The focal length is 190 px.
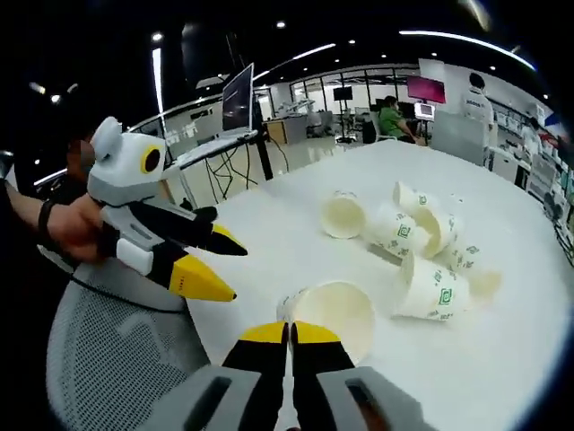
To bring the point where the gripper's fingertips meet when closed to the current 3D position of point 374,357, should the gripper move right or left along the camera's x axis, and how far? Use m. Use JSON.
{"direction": "right", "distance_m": 0.078}

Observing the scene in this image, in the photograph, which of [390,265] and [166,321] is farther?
[390,265]

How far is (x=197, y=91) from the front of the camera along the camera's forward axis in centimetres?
415.0

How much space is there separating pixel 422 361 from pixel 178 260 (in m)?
0.250

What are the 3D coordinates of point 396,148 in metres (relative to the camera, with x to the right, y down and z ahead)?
(0.524, -0.389, 0.743)

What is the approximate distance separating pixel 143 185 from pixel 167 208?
4.0 cm

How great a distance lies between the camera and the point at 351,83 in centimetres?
375.8

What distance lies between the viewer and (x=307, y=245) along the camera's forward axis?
310mm

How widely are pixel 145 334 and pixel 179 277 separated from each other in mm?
127

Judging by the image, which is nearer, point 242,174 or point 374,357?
point 374,357

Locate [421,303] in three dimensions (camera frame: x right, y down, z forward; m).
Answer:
(0.129, 0.073, 0.139)

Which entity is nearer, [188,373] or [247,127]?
[188,373]

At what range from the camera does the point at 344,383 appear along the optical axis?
45mm

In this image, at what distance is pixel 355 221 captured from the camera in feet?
0.947

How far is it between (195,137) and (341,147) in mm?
4429

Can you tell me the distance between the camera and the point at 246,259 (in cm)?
30.5

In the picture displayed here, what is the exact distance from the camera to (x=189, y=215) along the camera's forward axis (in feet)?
0.620

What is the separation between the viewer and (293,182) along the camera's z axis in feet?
1.760

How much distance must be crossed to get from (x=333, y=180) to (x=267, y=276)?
352mm

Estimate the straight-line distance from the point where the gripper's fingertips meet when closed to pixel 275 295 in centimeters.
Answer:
11.8

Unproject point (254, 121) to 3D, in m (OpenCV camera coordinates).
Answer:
(-0.107, -0.335, 0.514)

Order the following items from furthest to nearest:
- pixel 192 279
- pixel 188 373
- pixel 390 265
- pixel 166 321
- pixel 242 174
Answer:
pixel 242 174 → pixel 390 265 → pixel 166 321 → pixel 188 373 → pixel 192 279

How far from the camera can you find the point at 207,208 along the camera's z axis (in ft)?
1.459

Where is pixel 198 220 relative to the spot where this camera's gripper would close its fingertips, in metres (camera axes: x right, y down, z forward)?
(-0.110, -0.065, 0.064)

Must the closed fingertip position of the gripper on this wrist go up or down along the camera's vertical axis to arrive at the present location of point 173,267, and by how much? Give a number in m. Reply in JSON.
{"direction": "up", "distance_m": 0.029}

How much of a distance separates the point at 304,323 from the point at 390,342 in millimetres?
135

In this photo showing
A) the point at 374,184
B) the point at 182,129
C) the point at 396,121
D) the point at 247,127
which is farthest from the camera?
the point at 182,129
